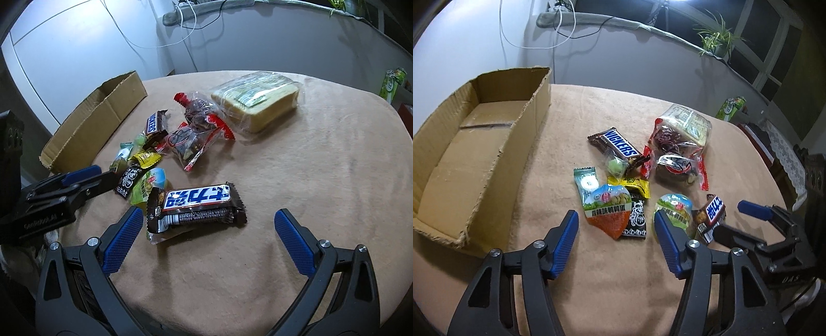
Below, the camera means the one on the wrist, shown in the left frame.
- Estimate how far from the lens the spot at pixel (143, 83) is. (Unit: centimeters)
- about 36.3 centimeters
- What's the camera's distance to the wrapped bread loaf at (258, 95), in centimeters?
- about 16.9 centimeters
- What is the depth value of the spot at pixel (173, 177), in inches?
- about 6.5 inches
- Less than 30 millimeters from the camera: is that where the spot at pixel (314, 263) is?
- no
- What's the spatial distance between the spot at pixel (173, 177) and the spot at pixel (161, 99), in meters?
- about 0.188 meters
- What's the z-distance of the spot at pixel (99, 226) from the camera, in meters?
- about 0.147 meters
